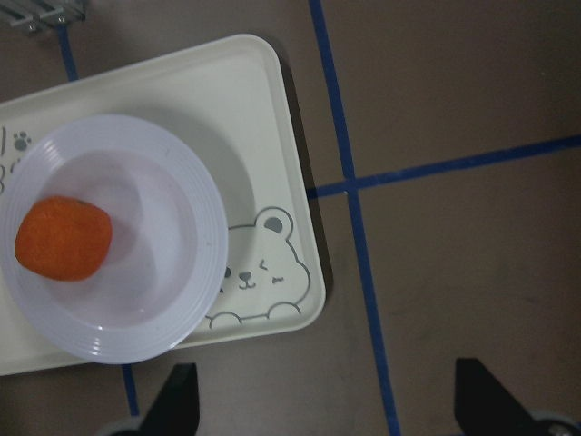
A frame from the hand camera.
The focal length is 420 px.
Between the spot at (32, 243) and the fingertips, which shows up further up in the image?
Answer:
The spot at (32, 243).
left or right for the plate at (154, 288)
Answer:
left
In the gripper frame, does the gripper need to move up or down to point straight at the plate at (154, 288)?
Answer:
Down.
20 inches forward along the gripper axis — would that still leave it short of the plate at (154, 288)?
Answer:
No.
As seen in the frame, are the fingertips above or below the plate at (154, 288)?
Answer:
Below.
